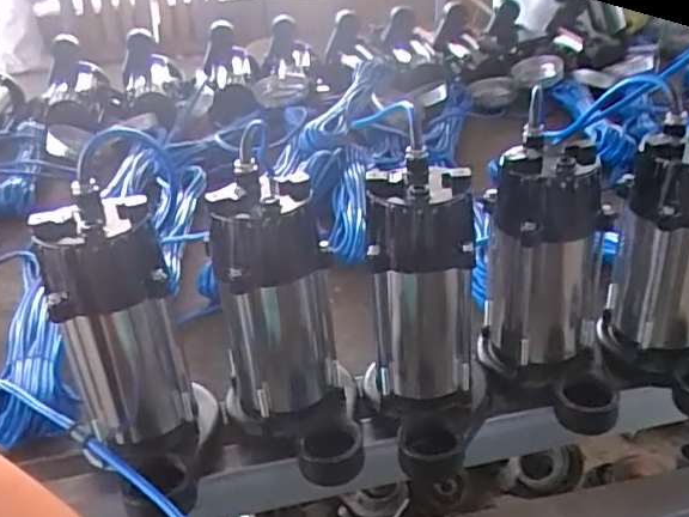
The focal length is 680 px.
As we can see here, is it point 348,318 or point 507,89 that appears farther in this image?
point 507,89

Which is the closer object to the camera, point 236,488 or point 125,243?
point 125,243

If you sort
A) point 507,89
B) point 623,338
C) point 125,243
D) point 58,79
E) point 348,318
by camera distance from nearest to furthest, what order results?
point 125,243, point 623,338, point 348,318, point 507,89, point 58,79

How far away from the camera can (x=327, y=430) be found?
0.590 m

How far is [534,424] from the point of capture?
0.632 meters

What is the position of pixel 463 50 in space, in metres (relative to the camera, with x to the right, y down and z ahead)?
(0.256, -0.446, 1.452)

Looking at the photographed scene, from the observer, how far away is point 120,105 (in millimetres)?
1338

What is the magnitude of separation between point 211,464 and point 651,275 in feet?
1.430

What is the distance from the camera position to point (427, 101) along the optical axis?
4.024ft

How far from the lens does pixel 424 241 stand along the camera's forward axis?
544 mm

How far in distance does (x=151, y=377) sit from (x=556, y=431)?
376mm

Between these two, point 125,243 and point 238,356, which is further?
point 238,356

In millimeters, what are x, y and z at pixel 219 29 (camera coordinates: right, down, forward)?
(-260, -478, 1438)

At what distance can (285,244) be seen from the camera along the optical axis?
524mm

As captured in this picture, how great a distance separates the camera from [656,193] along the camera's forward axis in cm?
58.7

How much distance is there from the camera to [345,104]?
112.0 centimetres

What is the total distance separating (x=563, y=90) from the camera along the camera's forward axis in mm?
1245

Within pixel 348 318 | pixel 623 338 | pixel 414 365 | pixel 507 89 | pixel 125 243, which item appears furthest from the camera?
pixel 507 89

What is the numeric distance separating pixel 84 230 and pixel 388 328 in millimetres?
254

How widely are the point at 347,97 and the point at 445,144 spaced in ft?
0.594

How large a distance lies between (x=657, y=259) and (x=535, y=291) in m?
0.121

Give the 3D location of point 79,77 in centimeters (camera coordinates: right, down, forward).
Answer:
(-51.4, -35.2, 135.4)

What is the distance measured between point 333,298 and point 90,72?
83.2 centimetres
